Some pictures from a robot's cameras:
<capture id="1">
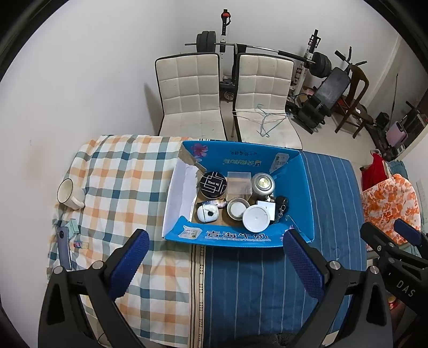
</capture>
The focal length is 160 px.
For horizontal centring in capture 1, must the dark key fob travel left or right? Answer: left
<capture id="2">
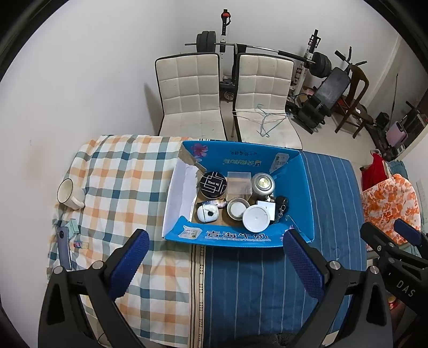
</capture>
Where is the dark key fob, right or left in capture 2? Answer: right
